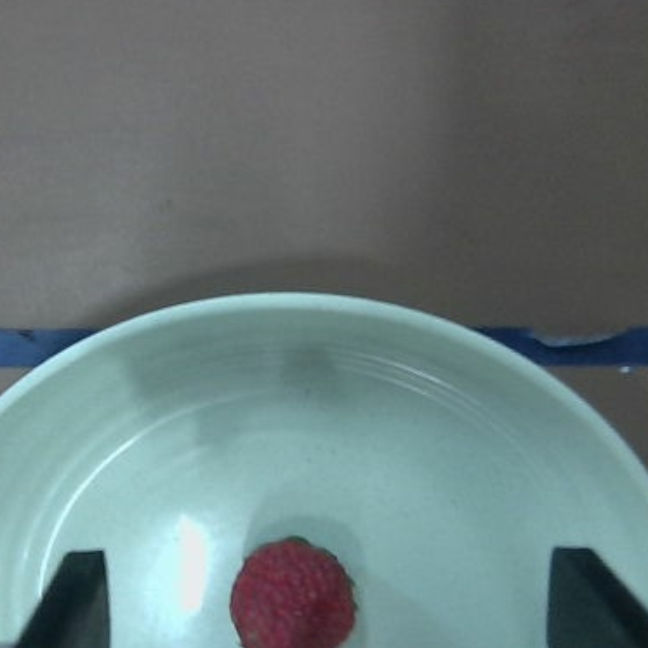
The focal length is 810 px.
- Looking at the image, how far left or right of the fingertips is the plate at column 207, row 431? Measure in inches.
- Around 1.1 inches left.
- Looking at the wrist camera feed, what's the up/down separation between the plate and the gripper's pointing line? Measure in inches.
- Estimate: 0.7 inches up.
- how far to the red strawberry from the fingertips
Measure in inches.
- 1.7 inches.
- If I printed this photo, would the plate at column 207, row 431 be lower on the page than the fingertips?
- No.
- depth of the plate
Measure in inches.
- It's about 7.8 inches away.
